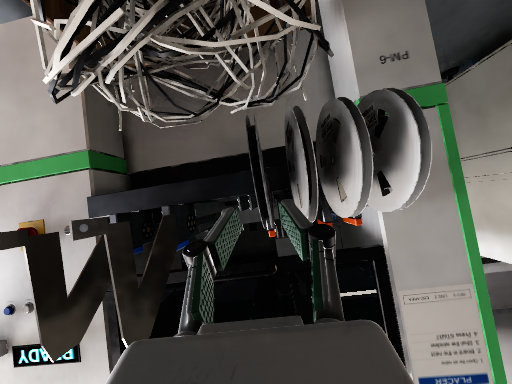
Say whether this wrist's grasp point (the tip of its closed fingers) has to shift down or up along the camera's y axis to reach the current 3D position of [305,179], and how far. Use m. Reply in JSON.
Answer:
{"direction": "up", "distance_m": 0.040}

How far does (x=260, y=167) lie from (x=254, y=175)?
0.012 m

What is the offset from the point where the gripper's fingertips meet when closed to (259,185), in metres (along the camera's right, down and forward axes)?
(0.001, -0.033, 0.066)

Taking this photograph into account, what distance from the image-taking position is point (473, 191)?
1.347 meters

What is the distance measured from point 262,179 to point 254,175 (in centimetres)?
2.0

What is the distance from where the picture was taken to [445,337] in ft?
1.346

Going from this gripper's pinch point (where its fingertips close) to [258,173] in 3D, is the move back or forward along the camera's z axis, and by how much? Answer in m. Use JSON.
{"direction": "forward", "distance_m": 0.063}

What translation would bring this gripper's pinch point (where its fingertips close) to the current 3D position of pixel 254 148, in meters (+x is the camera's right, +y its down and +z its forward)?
(-0.005, -0.079, 0.067)

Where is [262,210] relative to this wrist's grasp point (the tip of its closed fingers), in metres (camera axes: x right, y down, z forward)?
(0.006, 0.000, 0.088)

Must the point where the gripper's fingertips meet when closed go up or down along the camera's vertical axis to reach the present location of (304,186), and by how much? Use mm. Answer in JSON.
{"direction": "up", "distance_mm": 32}

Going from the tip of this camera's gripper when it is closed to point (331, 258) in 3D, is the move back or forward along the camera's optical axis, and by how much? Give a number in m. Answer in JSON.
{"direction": "back", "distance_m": 0.058}

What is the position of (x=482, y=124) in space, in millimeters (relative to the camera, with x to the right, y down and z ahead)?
(1545, -460, 1229)

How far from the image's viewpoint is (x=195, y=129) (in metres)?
0.631

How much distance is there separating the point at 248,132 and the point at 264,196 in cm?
8.5

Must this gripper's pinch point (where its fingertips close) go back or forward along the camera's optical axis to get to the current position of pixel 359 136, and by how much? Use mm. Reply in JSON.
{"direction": "forward", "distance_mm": 56}

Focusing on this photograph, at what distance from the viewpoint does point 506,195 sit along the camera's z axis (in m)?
1.161

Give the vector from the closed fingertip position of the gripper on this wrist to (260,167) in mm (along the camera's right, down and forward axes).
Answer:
(2, -55, 65)

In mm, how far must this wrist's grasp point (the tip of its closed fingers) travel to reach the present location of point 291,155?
171

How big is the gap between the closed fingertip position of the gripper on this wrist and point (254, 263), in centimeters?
33.8

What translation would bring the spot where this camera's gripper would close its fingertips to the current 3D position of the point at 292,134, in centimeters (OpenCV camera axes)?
(5.0, -11.0, 10.8)
